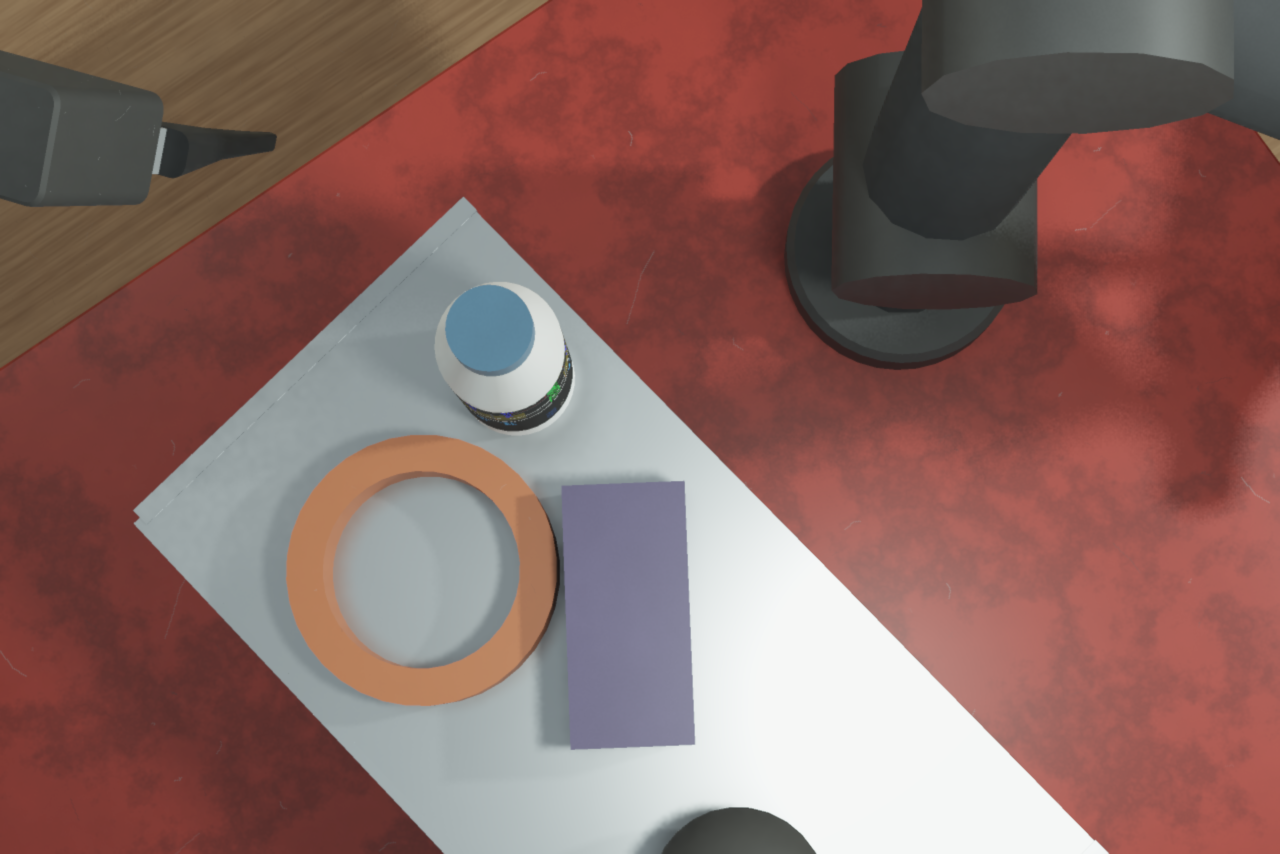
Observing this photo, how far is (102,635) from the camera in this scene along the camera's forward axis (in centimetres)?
117.5

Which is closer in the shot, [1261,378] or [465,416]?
[465,416]

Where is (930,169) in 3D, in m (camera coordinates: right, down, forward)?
(0.114, -0.101, 0.855)

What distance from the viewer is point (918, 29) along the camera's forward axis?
2.534 feet

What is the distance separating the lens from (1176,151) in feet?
3.914

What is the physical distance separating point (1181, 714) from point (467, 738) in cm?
47.0

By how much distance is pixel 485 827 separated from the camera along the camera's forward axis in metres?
0.848

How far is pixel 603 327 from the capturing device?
1.188 m

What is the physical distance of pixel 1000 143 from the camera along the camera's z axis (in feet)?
2.579

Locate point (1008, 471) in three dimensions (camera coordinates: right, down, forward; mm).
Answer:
(199, 24, 1175)

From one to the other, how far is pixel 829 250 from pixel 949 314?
0.072m

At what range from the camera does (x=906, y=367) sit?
117.1cm

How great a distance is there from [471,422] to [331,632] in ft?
0.331

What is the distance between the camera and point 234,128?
71.71 inches

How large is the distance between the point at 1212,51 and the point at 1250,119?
0.184 feet

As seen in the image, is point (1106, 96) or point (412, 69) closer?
point (1106, 96)

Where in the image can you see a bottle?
(505, 358)

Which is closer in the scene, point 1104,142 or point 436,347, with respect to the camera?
point 436,347
